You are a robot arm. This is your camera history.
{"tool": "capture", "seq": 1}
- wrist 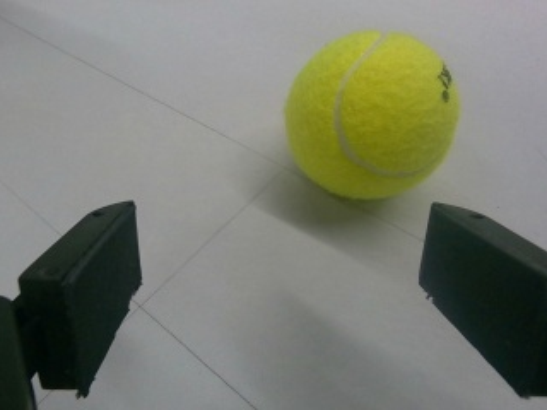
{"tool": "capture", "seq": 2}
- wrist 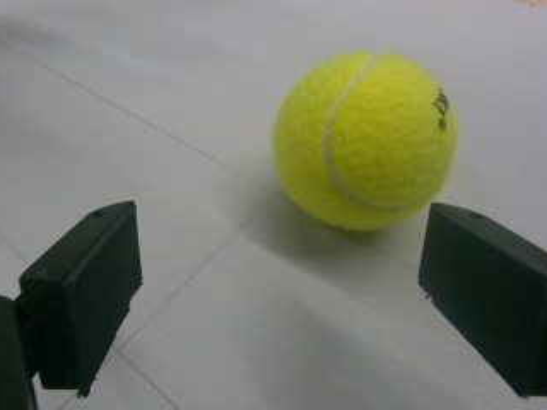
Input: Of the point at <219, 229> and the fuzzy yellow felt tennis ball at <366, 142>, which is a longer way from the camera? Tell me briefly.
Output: That would be the point at <219, 229>.
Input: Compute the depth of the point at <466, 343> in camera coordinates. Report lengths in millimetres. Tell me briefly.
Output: Its depth is about 133 mm.
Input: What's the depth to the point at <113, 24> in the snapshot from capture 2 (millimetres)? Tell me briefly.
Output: Approximately 282 mm.
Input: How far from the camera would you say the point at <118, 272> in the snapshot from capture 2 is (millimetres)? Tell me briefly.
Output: That's 86 mm.
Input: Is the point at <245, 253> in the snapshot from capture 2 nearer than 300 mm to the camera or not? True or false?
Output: True.
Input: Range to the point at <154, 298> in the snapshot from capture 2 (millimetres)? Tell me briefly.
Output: Estimated at 137 mm.
